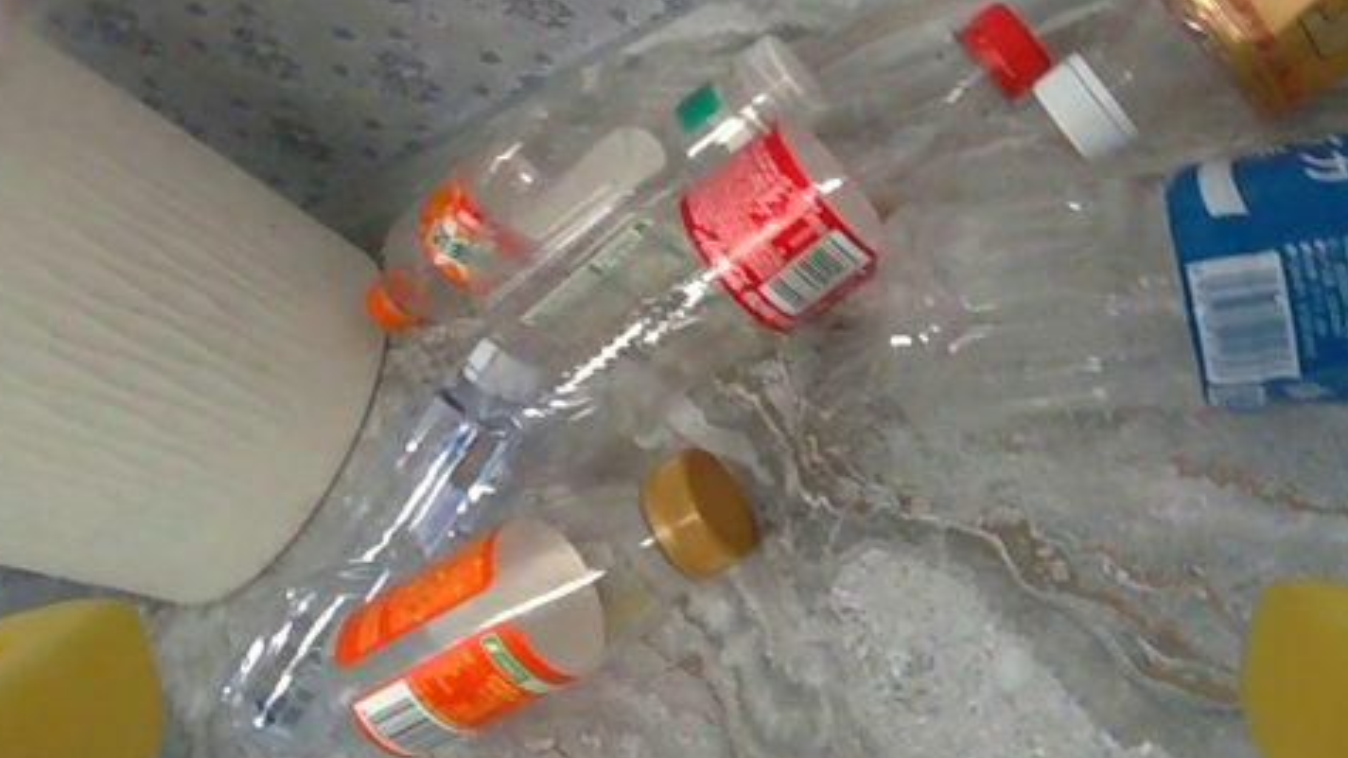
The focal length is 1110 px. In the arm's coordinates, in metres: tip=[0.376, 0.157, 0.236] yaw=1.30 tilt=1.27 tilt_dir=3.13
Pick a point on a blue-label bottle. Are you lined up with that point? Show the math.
Blue-label bottle: pixel (1295, 273)
Spot straight below the gripper: below the picture
Gap right in the picture: about 0.040 m
Gap up in the picture: about 0.114 m
Picture right, in the arm's axes = (cos(yaw), sin(yaw)) = (cos(1.30), sin(1.30)) = (0.267, 0.964)
Picture up, in the arm's axes = (-sin(yaw), cos(yaw)) = (-0.964, 0.267)
Move = gap right * picture right + gap up * picture up = 0.040 * (0.267, 0.964) + 0.114 * (-0.964, 0.267) = (-0.099, 0.069) m
New position = tip + move = (0.376, 0.157) + (-0.099, 0.069) = (0.277, 0.226) m
Length of the move = sqrt((-0.099)^2 + 0.069^2) = 0.121 m
Lined up (within 0.02 m)? 0.121 >= 0.02, so no
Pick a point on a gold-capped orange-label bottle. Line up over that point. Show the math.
Gold-capped orange-label bottle: pixel (472, 617)
Spot straight below the gripper: below the picture
Gap right in the picture: about -0.223 m
Gap up in the picture: about 0.111 m
Picture right, in the arm's axes = (cos(yaw), sin(yaw)) = (cos(1.30), sin(1.30)) = (0.267, 0.964)
Picture up, in the arm's axes = (-sin(yaw), cos(yaw)) = (-0.964, 0.267)
Move = gap right * picture right + gap up * picture up = -0.223 * (0.267, 0.964) + 0.111 * (-0.964, 0.267) = (-0.167, -0.185) m
New position = tip + move = (0.376, 0.157) + (-0.167, -0.185) = (0.209, -0.028) m
Length of the move = sqrt((-0.167)^2 + (-0.185)^2) = 0.249 m
Lined up to begin with (within 0.02 m)? 0.249 >= 0.02, so no
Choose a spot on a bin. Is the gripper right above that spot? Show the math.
Bin: pixel (32, 339)
Spot straight below the gripper: below the picture
Gap right in the picture: about -0.381 m
Gap up in the picture: about 0.235 m
Picture right, in the arm's axes = (cos(yaw), sin(yaw)) = (cos(1.30), sin(1.30)) = (0.267, 0.964)
Picture up, in the arm's axes = (-sin(yaw), cos(yaw)) = (-0.964, 0.267)
Move = gap right * picture right + gap up * picture up = -0.381 * (0.267, 0.964) + 0.235 * (-0.964, 0.267) = (-0.328, -0.305) m
New position = tip + move = (0.376, 0.157) + (-0.328, -0.305) = (0.048, -0.148) m
Length of the move = sqrt((-0.328)^2 + (-0.305)^2) = 0.448 m
Lined up (within 0.02 m)? 0.448 >= 0.02, so no
